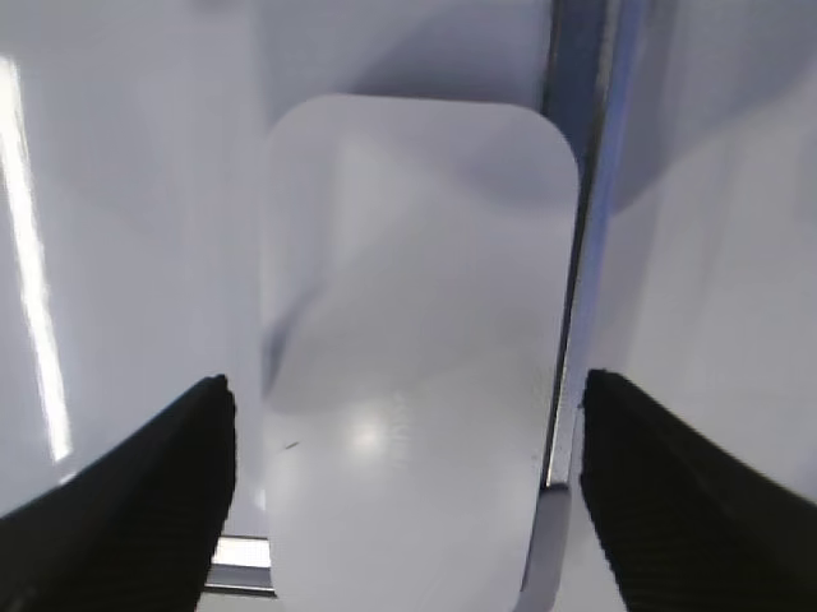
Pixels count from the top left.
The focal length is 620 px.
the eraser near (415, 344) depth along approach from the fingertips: 12 mm
